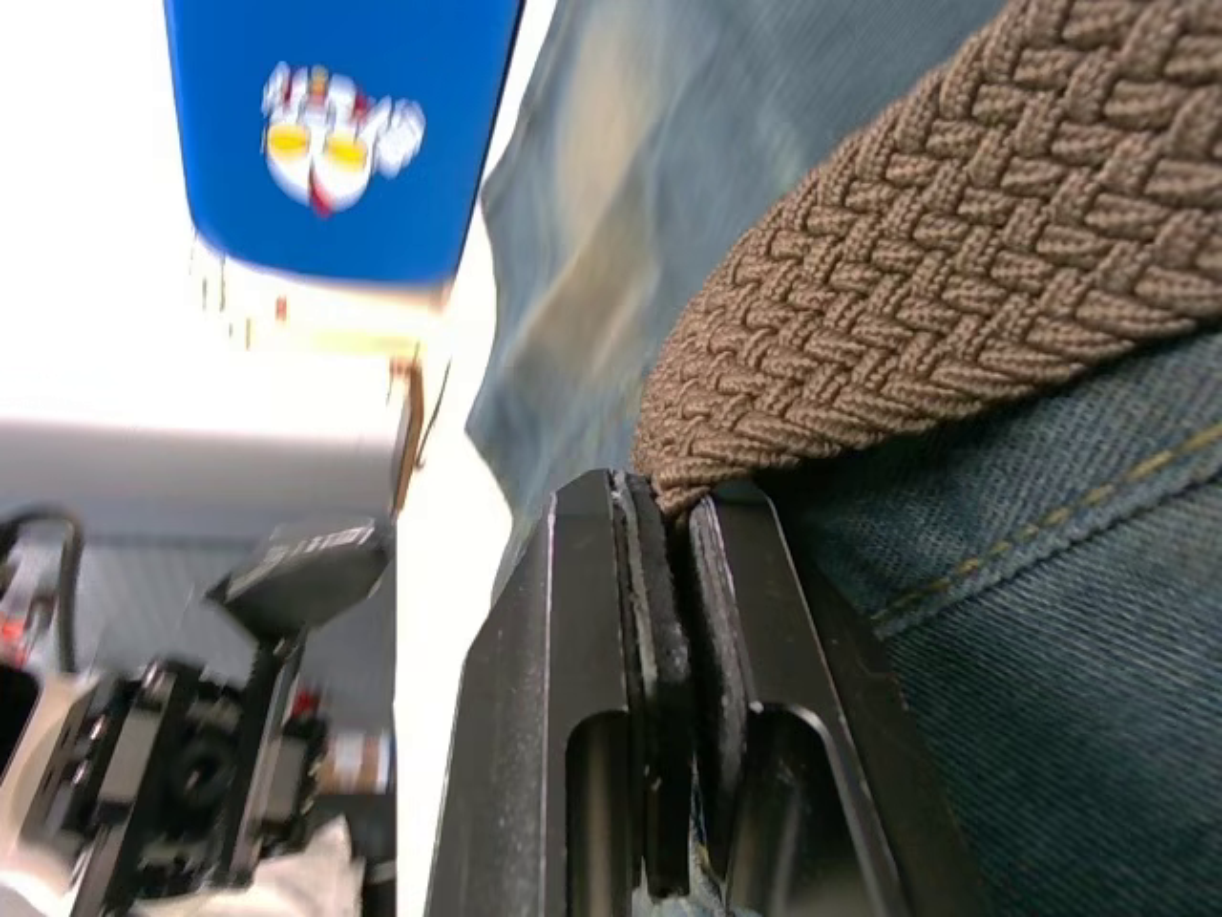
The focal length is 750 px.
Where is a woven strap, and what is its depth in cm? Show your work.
Location: (1016, 230)
Edge pixels: (886, 112), (990, 406)
Size in the image = √((990 - 886)² + (406 - 112)²) = 312 px
Real size ≈ 2.9 cm
Distance from the camera = focal length · real size / size in the image = 750 · 2.9 / 312 = 7.0 cm
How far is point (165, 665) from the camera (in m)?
0.185
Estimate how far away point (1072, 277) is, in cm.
6.1
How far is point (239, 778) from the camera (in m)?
0.189
